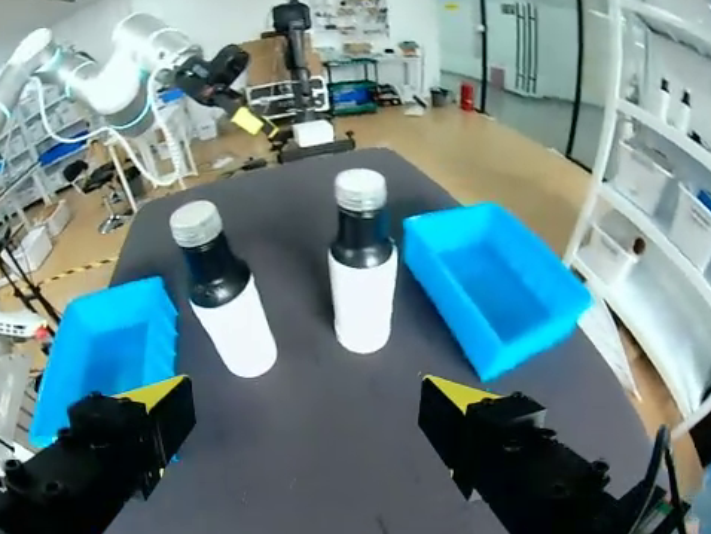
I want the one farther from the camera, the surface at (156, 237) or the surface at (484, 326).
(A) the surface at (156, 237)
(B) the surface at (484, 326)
(A)

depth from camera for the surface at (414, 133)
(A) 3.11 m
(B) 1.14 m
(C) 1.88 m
(A)

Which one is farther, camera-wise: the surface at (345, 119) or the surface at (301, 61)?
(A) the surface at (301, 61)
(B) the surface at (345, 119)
(B)

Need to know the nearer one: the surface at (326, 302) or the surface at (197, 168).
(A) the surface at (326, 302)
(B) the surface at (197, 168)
(A)

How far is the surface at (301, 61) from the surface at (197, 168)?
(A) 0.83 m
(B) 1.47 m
(B)

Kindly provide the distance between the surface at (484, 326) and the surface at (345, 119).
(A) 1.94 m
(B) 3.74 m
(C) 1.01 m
(B)

